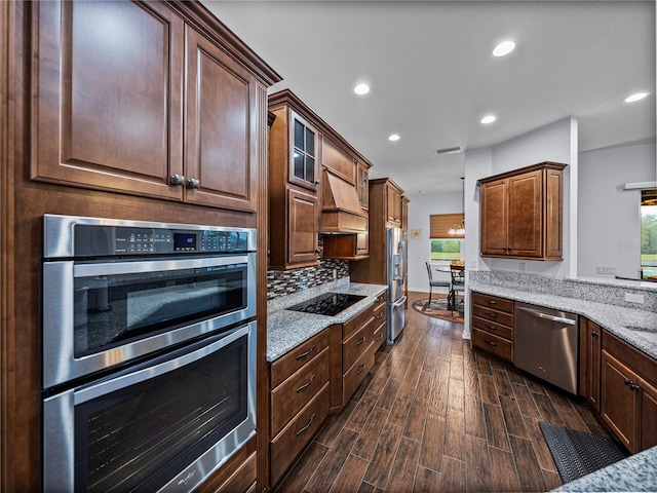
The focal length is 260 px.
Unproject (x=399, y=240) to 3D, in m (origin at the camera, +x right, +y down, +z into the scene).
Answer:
(1.18, -0.09, 4.25)

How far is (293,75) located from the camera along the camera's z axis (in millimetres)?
2188

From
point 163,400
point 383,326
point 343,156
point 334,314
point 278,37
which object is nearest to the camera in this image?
point 163,400

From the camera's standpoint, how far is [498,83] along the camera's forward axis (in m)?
2.32

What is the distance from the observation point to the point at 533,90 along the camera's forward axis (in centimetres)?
244

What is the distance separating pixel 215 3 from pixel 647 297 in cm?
419

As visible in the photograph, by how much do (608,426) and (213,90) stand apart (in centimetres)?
354

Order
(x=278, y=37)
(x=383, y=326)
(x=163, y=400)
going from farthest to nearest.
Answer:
(x=383, y=326)
(x=278, y=37)
(x=163, y=400)

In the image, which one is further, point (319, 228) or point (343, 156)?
point (343, 156)

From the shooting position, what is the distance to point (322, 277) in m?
3.33

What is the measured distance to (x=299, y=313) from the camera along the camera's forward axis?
90.7 inches

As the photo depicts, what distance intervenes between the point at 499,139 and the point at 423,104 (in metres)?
1.67

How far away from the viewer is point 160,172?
3.12 feet

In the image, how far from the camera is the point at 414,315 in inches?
210

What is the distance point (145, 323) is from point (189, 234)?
1.15 feet

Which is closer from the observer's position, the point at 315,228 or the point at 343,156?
the point at 315,228

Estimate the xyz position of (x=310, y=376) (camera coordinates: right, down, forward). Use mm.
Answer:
(-129, 932, 1840)

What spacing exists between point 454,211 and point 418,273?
208 centimetres

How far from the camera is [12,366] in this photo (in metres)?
0.65

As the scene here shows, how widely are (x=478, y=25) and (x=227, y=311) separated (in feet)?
7.64

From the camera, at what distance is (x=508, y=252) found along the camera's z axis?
332 cm

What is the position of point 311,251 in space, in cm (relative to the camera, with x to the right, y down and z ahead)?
(-15, 4, 224)

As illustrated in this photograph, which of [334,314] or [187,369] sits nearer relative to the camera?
[187,369]
